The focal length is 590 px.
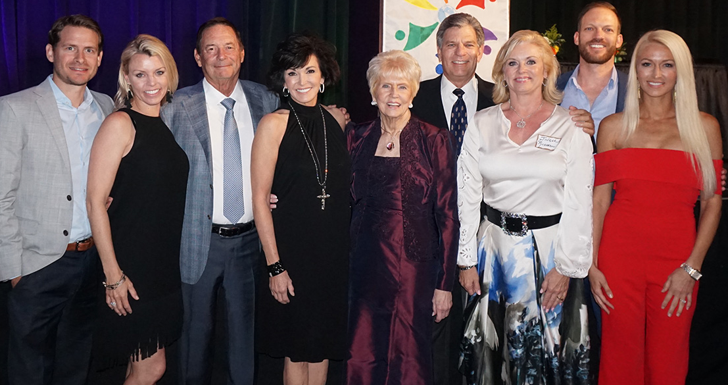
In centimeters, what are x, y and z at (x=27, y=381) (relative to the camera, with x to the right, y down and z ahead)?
(-142, 80, 251)

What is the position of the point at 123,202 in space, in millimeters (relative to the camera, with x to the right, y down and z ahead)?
(-957, 39, 2346)

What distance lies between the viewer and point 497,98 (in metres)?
2.65

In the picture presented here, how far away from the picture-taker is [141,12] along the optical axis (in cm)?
540

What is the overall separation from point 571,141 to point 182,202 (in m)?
1.66

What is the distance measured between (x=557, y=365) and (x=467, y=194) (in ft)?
2.69

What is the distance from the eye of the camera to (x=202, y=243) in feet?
8.56

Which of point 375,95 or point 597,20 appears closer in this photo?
point 375,95

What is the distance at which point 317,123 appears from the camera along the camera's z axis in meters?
2.62

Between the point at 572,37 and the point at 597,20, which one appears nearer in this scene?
the point at 597,20

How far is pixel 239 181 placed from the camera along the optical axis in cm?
271

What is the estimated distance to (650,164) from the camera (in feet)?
8.01

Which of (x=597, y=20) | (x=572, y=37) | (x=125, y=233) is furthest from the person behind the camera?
(x=572, y=37)

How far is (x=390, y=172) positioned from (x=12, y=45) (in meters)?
4.32

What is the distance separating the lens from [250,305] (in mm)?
2793

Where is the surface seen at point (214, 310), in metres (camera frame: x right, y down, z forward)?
(-0.69, 0.54, 2.73)

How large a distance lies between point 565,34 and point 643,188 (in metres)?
9.43

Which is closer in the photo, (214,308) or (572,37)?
(214,308)

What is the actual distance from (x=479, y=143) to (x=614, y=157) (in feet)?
1.91

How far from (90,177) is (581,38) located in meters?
2.72

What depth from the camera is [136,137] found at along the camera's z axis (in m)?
2.35

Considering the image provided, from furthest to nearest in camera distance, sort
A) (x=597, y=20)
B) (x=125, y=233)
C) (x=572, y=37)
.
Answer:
1. (x=572, y=37)
2. (x=597, y=20)
3. (x=125, y=233)

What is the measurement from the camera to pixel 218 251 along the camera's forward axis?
8.78 feet
